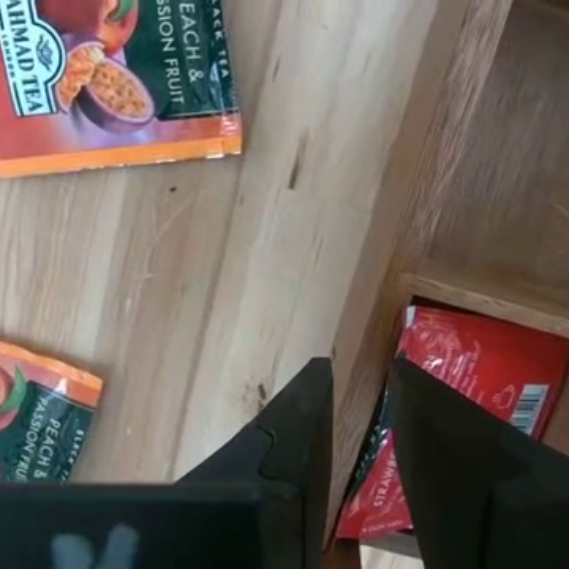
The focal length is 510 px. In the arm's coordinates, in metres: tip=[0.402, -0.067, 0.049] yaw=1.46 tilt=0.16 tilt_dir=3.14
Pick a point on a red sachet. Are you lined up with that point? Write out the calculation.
Red sachet: pixel (484, 380)
Going straight down, the gripper lands at: (357, 360)
Gap right in the picture: about 0.032 m
Gap up in the picture: about -0.008 m
Picture right, in the arm's axes = (cos(yaw), sin(yaw)) = (cos(1.46), sin(1.46)) = (0.111, 0.994)
Picture up, in the arm's axes = (-sin(yaw), cos(yaw)) = (-0.994, 0.111)
Move = gap right * picture right + gap up * picture up = 0.032 * (0.111, 0.994) + (-0.008) * (-0.994, 0.111) = (0.012, 0.031) m
Target = tip + move = (0.402, -0.067) + (0.012, 0.031) = (0.414, -0.036) m
Distance to move = sqrt(0.012^2 + 0.031^2) = 0.033 m
Lined up (within 0.02 m)? 0.033 >= 0.02, so no
